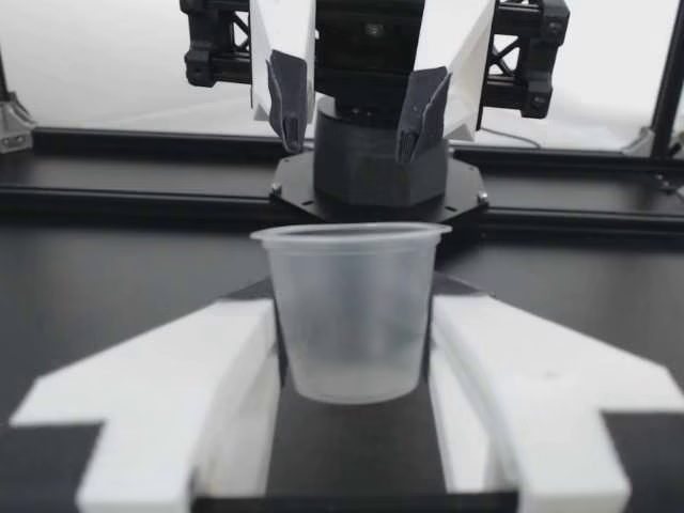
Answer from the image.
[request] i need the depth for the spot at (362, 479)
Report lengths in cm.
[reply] Approx. 34.9 cm
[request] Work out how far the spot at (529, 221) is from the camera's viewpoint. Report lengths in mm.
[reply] Approx. 604 mm
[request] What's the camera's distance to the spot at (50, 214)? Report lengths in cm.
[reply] Approx. 59.8 cm
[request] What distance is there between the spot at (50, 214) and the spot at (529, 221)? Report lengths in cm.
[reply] Approx. 42.2 cm
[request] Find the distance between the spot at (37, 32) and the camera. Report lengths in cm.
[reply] Approx. 78.2 cm
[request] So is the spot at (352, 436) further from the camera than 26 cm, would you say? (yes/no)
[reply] Yes
